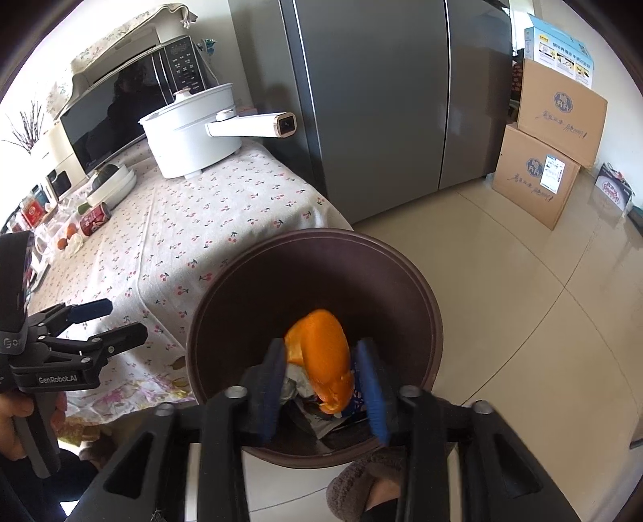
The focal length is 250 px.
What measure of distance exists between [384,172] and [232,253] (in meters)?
0.469

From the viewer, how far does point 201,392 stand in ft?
0.640

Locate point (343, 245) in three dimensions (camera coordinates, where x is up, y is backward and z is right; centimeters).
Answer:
(4.5, -30.0, 2.4)

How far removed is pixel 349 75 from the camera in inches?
14.18

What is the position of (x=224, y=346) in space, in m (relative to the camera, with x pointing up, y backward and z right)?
(-0.078, -0.278, -0.121)

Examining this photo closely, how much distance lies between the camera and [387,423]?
6.4 cm

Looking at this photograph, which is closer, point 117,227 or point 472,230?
point 117,227

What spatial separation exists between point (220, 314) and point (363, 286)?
0.186 meters

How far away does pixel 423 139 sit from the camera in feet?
1.812

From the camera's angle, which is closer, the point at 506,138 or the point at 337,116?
the point at 337,116

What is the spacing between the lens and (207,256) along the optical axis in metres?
0.264

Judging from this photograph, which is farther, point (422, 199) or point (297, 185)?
point (422, 199)

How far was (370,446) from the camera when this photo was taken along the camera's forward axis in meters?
0.151

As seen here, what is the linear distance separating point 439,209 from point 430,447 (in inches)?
32.15

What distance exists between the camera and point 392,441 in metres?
0.061

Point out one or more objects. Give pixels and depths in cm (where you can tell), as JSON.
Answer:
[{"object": "peel", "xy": [321, 355], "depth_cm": 11.0}, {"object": "red can", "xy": [94, 219]}, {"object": "bin", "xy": [314, 281], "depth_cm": 34.9}]

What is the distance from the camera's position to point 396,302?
287 millimetres

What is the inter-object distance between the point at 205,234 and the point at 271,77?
52.4 cm
